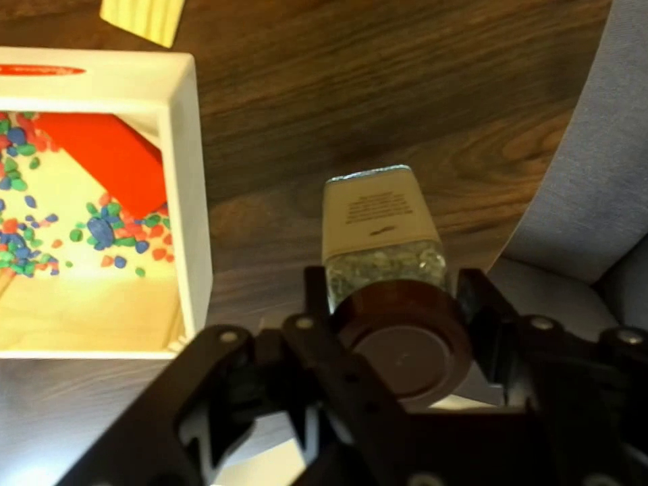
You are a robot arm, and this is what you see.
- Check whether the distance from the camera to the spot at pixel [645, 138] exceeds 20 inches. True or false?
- true
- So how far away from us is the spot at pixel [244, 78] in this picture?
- around 8.9 inches
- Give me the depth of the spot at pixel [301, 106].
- around 9.3 inches
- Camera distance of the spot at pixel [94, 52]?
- around 8.3 inches
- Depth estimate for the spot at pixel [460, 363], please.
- around 5.8 inches
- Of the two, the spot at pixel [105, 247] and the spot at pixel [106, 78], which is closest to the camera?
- the spot at pixel [106, 78]
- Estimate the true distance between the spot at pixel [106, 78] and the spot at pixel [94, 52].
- around 1.4 inches
